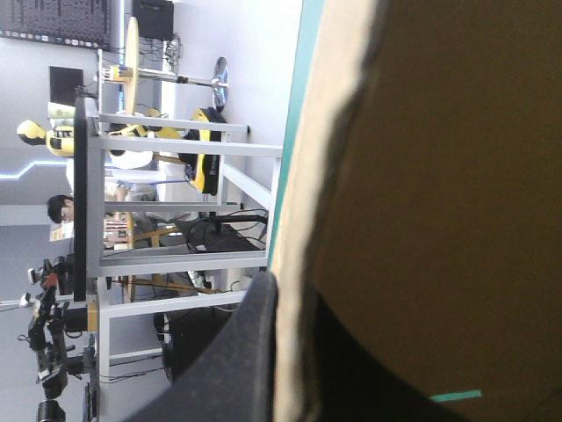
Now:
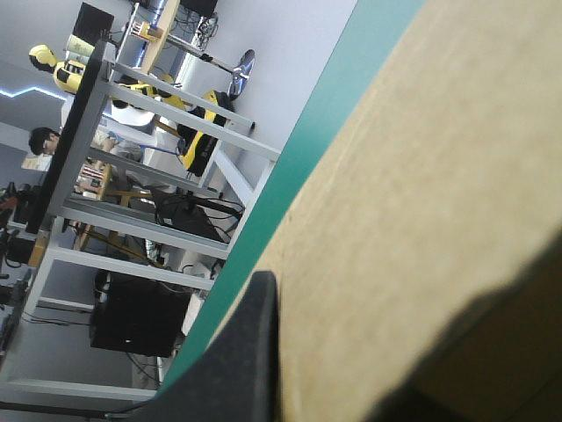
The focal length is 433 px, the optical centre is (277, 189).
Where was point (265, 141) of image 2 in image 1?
[265, 141]
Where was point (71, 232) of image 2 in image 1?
[117, 287]
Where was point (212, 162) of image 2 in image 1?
[222, 177]
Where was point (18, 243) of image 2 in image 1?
[72, 314]
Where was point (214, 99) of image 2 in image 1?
[204, 117]
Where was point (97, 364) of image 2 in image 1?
hidden
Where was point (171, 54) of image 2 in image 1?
[148, 88]
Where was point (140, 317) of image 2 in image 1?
[207, 344]
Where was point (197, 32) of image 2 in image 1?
[165, 58]
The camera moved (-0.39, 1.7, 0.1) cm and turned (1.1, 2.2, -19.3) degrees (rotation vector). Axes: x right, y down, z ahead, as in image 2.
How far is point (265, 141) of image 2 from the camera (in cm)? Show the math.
Match in image 1: (265, 141)
Lens distortion: small
With the camera's turn undone = (265, 141) rotated by (-1.1, -2.2, 19.3) degrees = (264, 145)
Disparity in y = 145 - 141 = 4 px, too small to triangulate
Depth: about 295.7 cm
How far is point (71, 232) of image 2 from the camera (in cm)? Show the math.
Match in image 1: (117, 287)
Lens distortion: small
With the camera's turn undone = (117, 287) rotated by (-1.1, -2.2, 19.3) degrees = (72, 235)
Disparity in y = 235 - 232 = 3 px, too small to triangulate
Depth: about 317.7 cm
